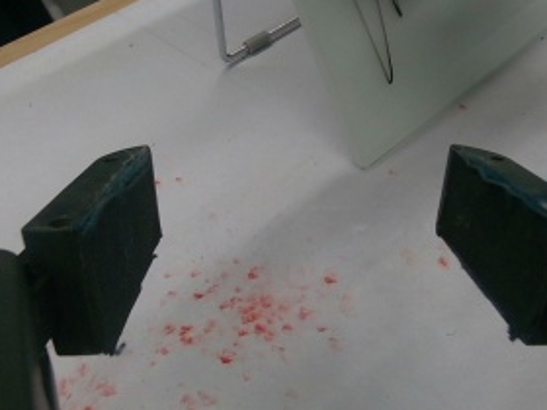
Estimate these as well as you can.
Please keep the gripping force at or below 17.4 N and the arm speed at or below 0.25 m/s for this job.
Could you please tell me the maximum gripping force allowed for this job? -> The maximum gripping force allowed is 17.4 N.
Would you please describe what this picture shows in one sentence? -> Two dark gripper fingers are held open over a pale surface scattered with small red marks, with a pale green panel and some thin metal wire or rod near the top.
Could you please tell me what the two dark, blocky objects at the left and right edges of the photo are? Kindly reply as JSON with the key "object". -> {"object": "gripper fingers"}
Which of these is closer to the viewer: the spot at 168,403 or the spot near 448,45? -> The spot at 168,403
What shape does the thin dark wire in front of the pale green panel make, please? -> A narrow V shape
